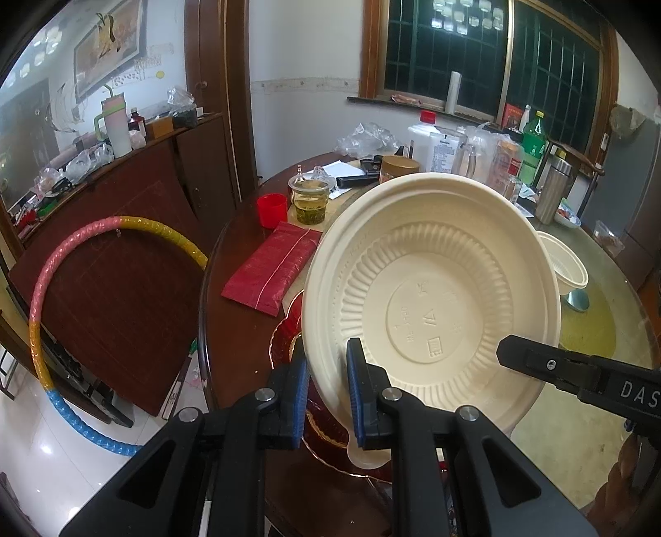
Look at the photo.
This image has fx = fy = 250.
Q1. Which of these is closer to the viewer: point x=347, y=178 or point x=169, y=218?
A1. Point x=347, y=178

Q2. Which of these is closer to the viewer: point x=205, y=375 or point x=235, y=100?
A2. Point x=205, y=375

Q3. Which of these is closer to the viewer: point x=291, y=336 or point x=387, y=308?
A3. Point x=387, y=308

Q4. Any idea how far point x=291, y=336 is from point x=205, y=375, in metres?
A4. 0.131 m

